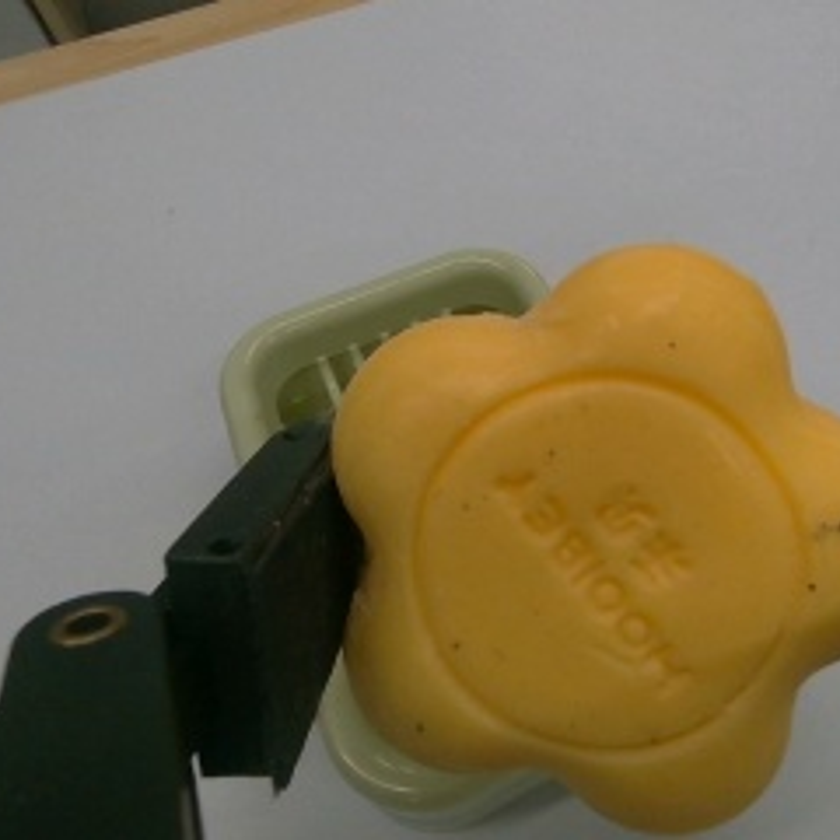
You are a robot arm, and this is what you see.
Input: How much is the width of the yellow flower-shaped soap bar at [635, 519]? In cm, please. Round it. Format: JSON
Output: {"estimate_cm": 5}
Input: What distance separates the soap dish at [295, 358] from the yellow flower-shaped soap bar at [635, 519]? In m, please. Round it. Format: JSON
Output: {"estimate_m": 0.14}
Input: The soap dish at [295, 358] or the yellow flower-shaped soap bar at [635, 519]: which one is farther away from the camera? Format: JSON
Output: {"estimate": "soap dish"}
